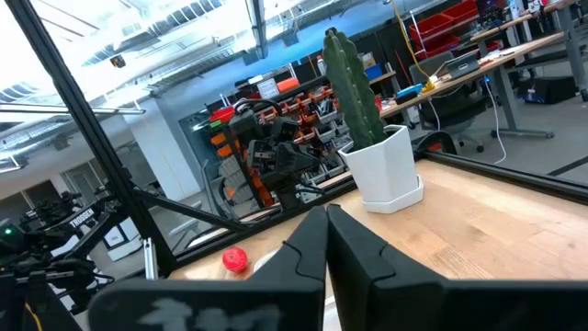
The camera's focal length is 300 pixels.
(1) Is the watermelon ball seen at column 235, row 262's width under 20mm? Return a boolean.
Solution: false
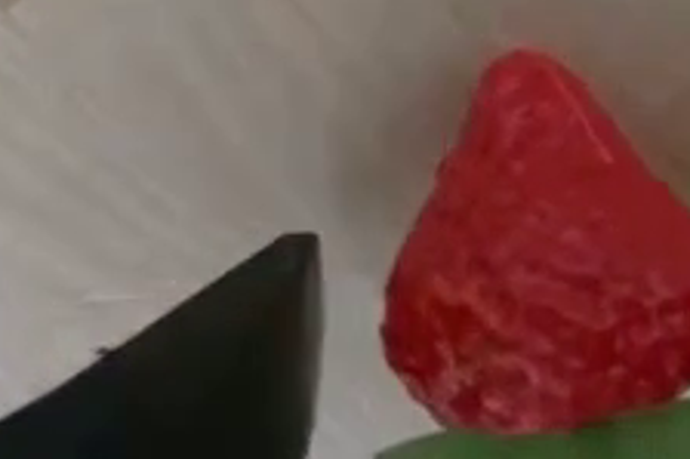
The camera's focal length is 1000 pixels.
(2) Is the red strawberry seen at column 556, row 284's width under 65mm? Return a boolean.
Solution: true
